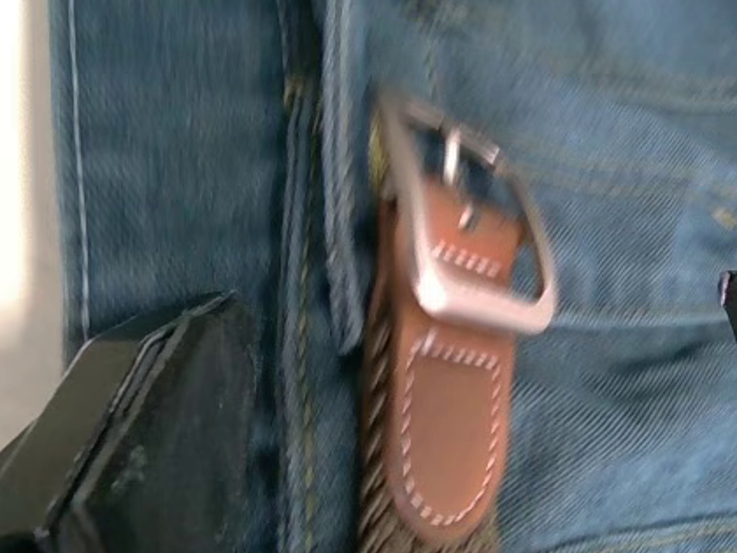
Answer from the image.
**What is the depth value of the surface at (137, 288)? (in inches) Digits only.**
3.8

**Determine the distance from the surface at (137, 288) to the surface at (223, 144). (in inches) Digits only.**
1.0

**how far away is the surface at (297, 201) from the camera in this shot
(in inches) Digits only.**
4.2

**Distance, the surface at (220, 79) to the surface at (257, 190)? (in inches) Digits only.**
0.7

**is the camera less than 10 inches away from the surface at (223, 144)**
yes

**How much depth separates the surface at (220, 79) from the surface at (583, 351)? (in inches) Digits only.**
1.0

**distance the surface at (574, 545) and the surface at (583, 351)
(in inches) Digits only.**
1.4

